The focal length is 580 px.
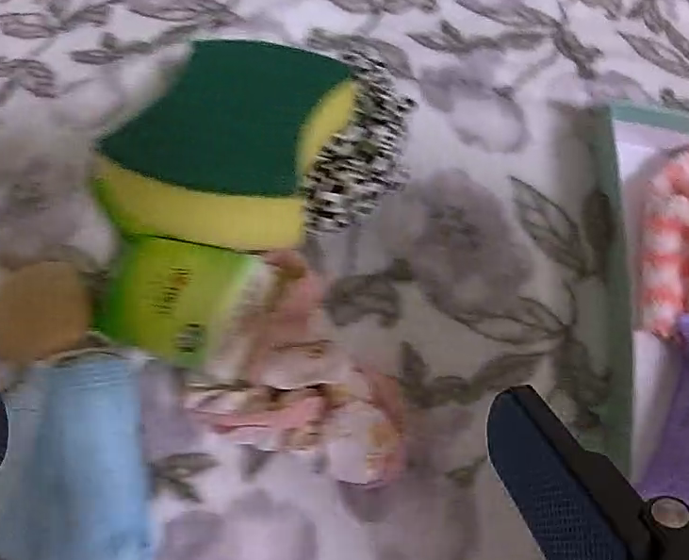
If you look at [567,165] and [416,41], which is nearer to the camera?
[567,165]

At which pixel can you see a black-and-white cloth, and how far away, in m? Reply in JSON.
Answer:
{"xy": [363, 153], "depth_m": 0.238}

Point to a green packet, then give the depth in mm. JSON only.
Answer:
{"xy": [172, 299], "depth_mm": 210}

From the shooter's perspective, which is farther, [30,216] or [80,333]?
[30,216]

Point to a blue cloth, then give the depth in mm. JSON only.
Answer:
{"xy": [77, 472], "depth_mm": 190}

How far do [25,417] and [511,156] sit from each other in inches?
9.91

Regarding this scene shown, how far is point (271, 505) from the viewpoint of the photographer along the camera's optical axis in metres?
0.215

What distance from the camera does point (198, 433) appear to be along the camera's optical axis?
0.737 feet

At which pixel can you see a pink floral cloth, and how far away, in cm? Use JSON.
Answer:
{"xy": [302, 398], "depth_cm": 21.2}

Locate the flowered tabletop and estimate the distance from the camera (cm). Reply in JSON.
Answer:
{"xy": [434, 30], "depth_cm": 31.0}

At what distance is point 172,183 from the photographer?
176 mm

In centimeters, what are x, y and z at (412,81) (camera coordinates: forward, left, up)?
(29.4, -3.8, 10.4)

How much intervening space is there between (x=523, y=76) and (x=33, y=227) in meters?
0.274

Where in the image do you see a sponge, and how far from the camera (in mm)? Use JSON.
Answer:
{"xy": [228, 153], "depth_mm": 185}

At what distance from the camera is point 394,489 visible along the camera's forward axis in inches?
8.60

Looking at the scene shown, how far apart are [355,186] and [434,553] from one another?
0.487 ft

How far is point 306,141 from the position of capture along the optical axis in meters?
0.200

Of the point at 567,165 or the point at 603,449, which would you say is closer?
the point at 603,449

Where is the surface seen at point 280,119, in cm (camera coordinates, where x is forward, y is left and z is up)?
(20.0, 2.2, 5.7)

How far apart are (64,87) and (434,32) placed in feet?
0.716

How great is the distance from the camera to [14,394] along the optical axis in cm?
22.5

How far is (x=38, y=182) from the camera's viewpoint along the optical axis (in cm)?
26.8

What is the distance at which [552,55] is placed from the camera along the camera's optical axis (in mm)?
305
